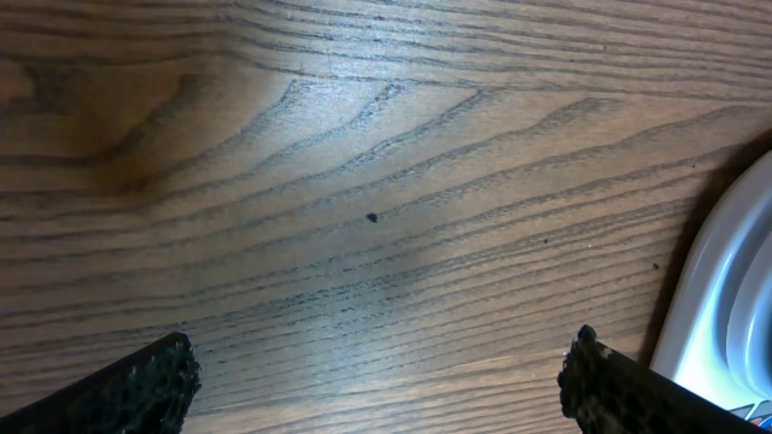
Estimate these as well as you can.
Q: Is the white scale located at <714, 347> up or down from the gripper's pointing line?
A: down
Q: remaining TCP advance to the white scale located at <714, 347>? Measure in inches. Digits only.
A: 3.2
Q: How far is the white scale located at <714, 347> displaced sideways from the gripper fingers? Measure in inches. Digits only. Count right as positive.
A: 6.7
